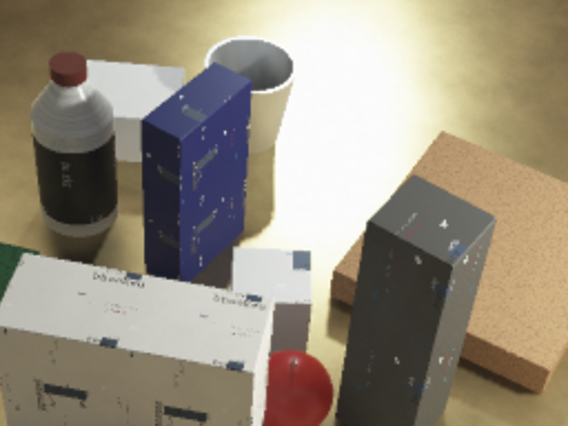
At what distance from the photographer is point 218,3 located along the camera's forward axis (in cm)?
139.5

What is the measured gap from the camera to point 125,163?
3.931 ft

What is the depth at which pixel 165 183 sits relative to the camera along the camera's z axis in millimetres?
1005

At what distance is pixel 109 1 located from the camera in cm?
138.3

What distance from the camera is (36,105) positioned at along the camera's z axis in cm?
105.5

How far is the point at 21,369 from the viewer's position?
80.3 cm

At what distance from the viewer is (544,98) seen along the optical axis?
1.32 m

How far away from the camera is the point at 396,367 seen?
0.91 meters
